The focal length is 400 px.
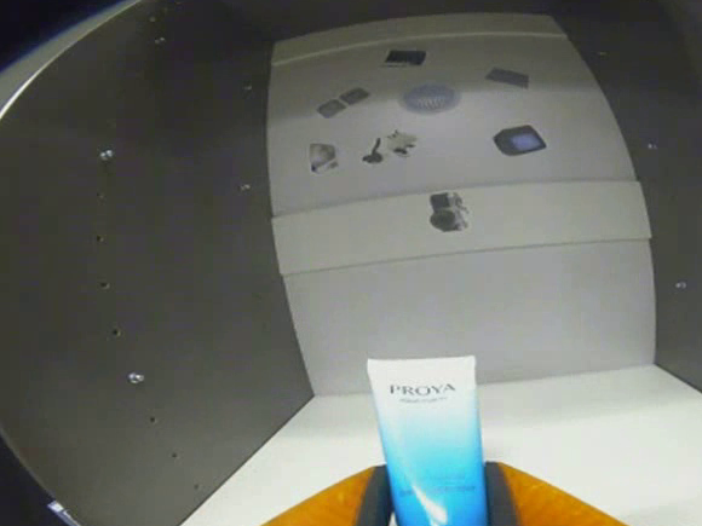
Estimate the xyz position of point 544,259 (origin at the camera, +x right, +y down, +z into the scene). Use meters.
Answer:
(0.200, -0.010, 0.383)

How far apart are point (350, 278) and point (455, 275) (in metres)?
0.12

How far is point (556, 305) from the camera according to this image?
1.233 feet

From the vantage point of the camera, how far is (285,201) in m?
0.47

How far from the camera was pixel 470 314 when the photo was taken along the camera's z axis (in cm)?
40.1

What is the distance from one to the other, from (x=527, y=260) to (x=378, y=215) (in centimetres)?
17.0

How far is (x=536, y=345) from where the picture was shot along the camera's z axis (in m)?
0.38

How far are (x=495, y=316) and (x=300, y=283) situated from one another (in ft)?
0.72

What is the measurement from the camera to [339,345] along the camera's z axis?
17.25 inches

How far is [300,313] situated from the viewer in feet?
1.48

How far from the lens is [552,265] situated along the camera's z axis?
38.0 cm

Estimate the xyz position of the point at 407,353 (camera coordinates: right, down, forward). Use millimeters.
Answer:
(60, 113, 417)

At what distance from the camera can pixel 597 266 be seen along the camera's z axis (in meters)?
0.36

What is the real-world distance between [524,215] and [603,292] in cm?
12.8

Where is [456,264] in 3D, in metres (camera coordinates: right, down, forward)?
(0.110, 0.000, 0.408)

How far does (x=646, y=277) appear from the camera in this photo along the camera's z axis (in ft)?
1.13
